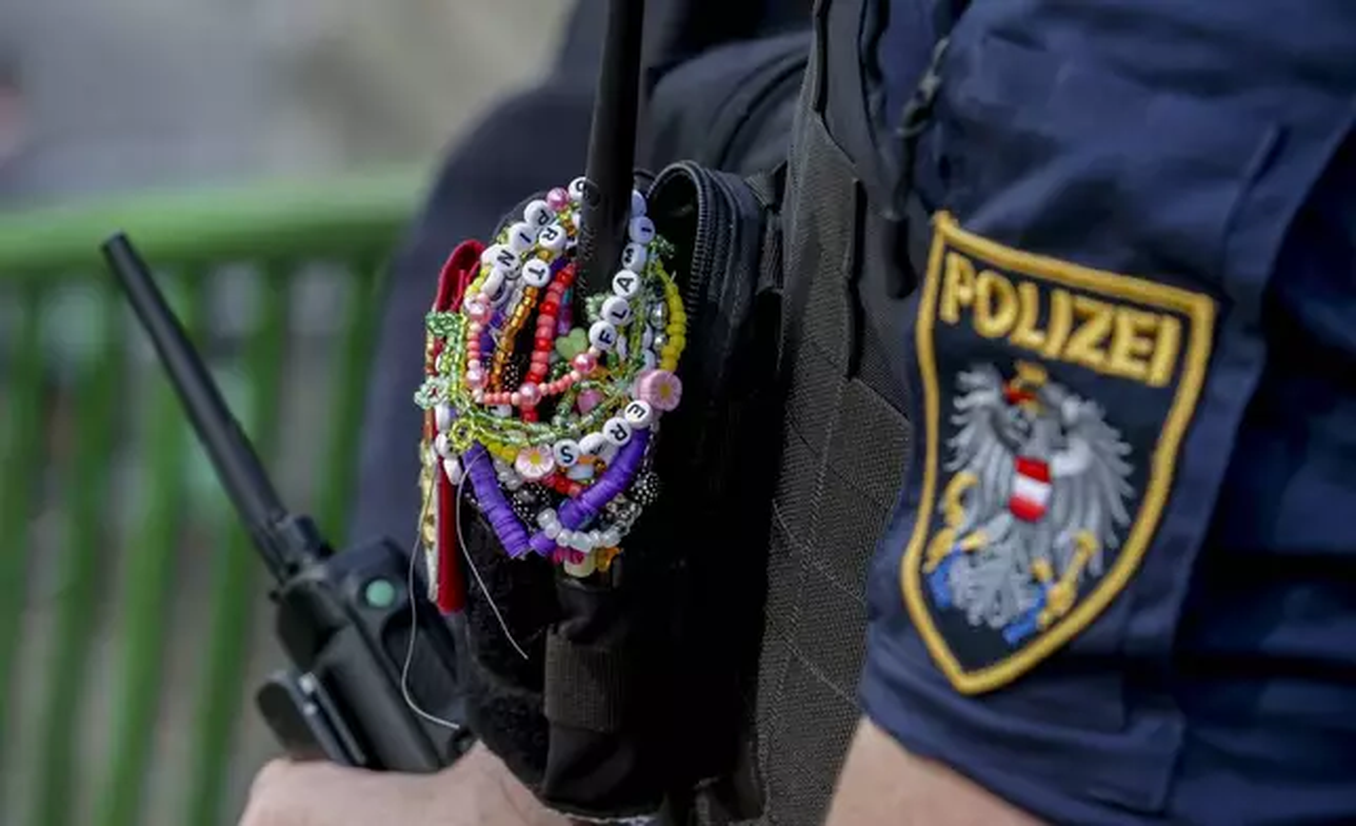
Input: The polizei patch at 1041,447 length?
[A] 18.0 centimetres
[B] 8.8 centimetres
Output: [B]
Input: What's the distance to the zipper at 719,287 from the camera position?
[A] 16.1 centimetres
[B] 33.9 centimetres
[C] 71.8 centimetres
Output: [C]
